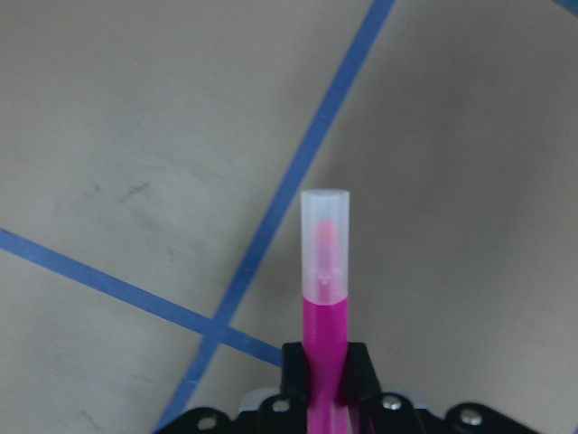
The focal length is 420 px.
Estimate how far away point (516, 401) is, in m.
0.257
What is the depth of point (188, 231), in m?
0.220
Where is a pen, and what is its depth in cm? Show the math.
Pixel: (323, 207)
Endpoints: (303, 311), (347, 311)
Apparent size = 347 - 303 = 44 px
Physical size ≈ 1.5 cm
Distance from the camera = focal length × physical size / apparent size = 420 × 1.5 / 44 = 14.3 cm
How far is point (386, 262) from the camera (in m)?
0.233
